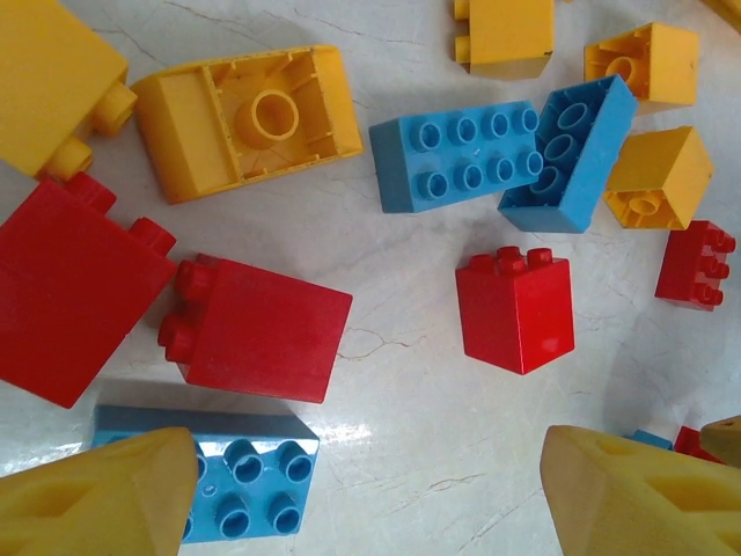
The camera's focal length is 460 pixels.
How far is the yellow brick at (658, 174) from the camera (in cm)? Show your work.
True size ≈ 4.7 cm
Edge pixels: (658, 132), (658, 227)
Size in the image = 227 - 132 = 95 px
Distance = focal length · true size / size in the image = 460 · 4.7 / 95 = 22.8 cm
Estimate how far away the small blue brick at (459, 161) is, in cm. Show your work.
True size ≈ 3.0 cm
Edge pixels: (451, 112), (466, 198)
Size in the image = √((466 - 451)² + (198 - 112)²) = 87 px
Distance = focal length · true size / size in the image = 460 · 3.0 / 87 = 15.9 cm
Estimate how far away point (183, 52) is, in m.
0.129
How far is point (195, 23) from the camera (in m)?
0.129
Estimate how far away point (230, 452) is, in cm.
12.9
